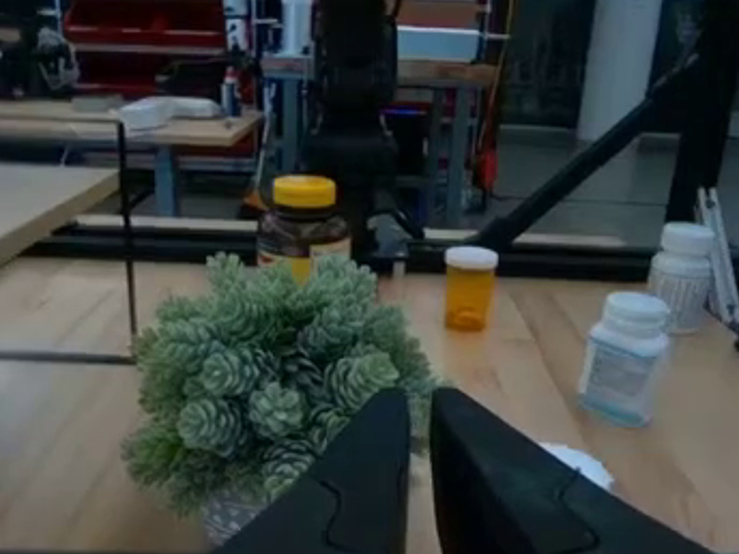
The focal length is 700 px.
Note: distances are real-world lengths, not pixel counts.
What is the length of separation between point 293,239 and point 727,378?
36.3cm

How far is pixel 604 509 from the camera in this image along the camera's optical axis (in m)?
0.066

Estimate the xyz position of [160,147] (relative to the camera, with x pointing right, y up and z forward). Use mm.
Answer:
(-641, 397, 2141)

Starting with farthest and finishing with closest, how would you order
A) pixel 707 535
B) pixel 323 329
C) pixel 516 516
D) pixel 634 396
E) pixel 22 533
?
pixel 634 396, pixel 707 535, pixel 22 533, pixel 323 329, pixel 516 516

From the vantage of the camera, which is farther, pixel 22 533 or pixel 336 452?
pixel 22 533

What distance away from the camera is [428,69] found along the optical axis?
2380 millimetres

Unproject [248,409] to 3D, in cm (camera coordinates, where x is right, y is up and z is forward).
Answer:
(-4.6, -5.1, 26.4)

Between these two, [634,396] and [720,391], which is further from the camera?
[720,391]

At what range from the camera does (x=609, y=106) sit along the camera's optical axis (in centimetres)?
583.2

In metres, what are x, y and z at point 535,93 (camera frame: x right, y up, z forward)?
(1.372, 1.511, 5.806)

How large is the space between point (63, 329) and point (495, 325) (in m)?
0.378

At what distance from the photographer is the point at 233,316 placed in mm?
289

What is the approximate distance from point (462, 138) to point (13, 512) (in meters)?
2.297

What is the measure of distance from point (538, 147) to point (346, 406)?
19.092 ft

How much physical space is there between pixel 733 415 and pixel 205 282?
48.7 cm

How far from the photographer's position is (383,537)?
2.42 inches

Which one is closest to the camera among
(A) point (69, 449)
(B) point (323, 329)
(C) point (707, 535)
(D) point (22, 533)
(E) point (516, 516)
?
(E) point (516, 516)

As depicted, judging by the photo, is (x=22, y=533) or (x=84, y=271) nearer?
(x=22, y=533)

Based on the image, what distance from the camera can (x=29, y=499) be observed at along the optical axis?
368 millimetres

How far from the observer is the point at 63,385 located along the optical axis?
0.488 meters

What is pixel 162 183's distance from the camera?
93.68 inches

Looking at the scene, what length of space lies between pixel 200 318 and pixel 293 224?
9.05 inches

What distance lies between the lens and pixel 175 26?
4446 millimetres
